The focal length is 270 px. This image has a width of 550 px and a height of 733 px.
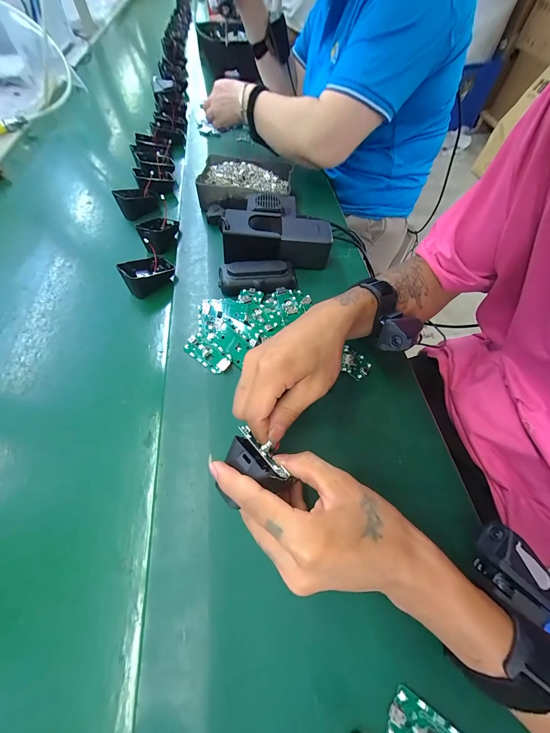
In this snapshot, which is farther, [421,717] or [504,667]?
[421,717]

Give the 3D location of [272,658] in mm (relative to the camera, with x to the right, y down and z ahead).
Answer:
(-2, 222, 208)

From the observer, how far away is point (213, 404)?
0.996 ft

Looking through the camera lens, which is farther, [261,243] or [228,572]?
[261,243]

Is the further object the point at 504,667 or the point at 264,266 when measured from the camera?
the point at 264,266

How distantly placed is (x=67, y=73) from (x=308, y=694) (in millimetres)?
1380

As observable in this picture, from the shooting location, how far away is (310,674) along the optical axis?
7.94 inches

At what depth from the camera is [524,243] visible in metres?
0.256

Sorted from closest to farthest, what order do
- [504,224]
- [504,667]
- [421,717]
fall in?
1. [504,667]
2. [421,717]
3. [504,224]

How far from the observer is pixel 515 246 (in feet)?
0.865

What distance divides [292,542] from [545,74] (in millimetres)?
2833

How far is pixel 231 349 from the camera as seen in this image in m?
0.330

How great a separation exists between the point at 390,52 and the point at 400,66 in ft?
0.082

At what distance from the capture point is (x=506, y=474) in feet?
1.080

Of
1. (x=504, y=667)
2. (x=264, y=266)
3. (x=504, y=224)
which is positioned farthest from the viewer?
(x=264, y=266)

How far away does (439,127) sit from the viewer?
1.808ft

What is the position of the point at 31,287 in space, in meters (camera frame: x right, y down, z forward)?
(-0.361, -0.117, 0.405)

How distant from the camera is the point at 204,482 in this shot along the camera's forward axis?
258 millimetres

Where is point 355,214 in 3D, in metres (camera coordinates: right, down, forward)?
(0.189, -0.355, 0.642)

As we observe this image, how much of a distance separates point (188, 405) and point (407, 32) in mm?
636

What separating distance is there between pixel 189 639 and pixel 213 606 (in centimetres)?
2.4

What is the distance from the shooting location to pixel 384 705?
7.50 inches

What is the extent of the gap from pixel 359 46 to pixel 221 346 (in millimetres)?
535
